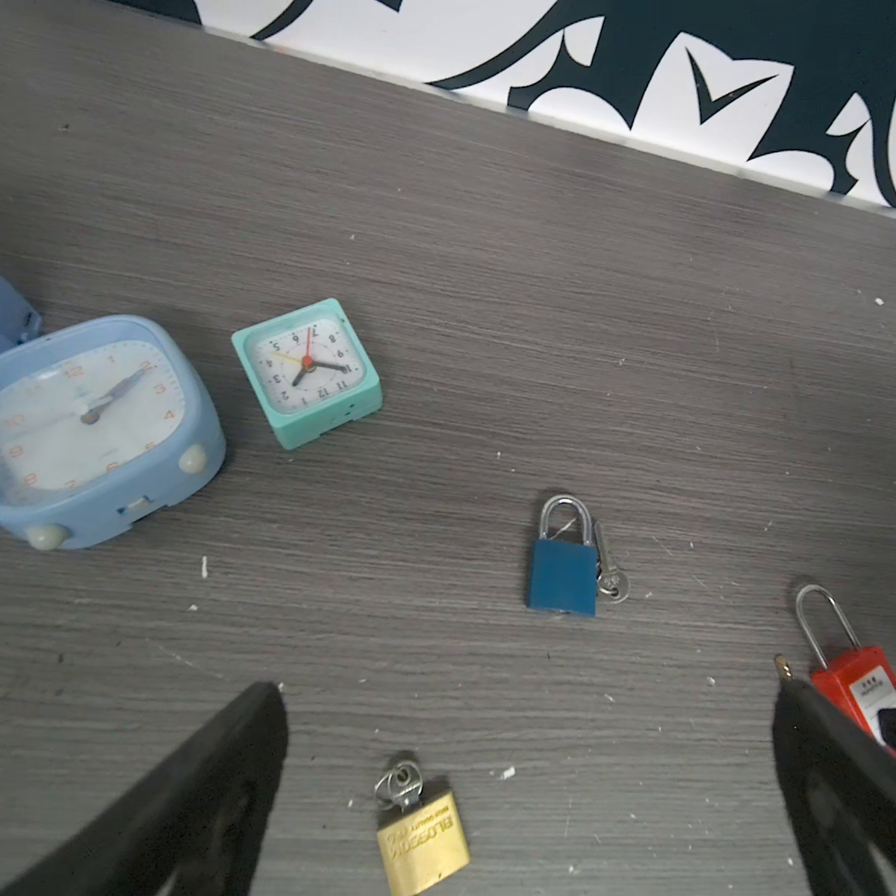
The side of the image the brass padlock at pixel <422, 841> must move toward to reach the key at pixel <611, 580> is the right.
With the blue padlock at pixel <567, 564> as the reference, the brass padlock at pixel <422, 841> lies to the left in the picture.
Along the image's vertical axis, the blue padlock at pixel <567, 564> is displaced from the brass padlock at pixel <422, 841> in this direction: up.
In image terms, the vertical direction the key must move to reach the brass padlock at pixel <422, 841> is down.
